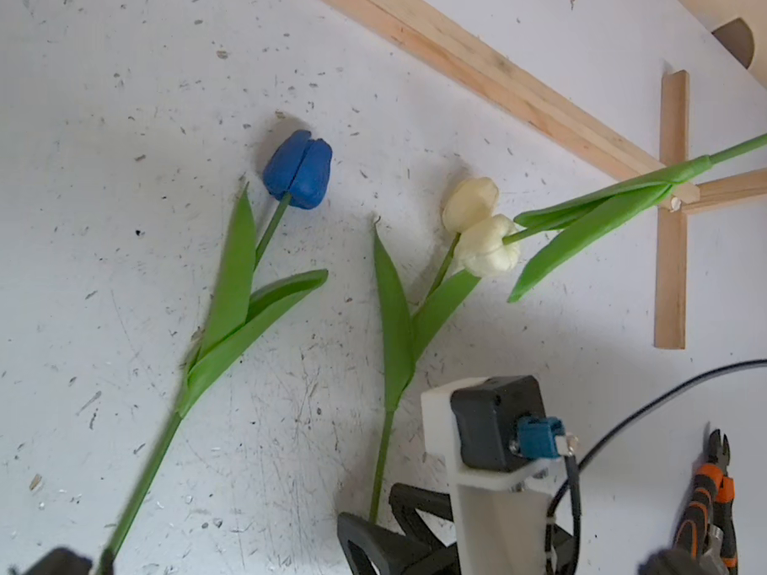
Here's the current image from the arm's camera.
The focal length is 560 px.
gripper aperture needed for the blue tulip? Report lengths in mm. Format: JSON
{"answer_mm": 35}

